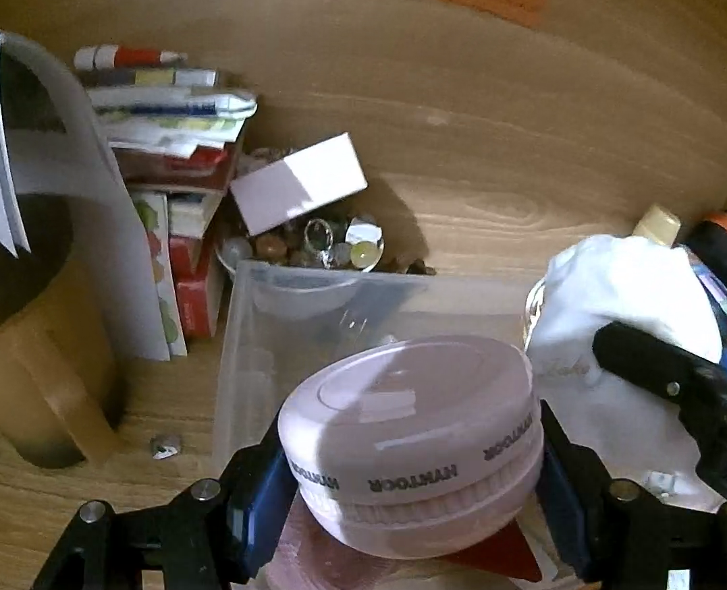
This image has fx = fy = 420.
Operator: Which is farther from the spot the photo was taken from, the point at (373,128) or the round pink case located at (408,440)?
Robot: point at (373,128)
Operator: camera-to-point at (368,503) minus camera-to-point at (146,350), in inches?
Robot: -6.3
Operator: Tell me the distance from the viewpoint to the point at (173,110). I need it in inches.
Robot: 6.7
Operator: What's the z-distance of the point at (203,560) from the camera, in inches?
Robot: 2.2
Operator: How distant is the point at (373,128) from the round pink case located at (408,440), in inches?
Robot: 10.0
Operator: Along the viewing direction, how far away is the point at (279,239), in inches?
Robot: 9.3
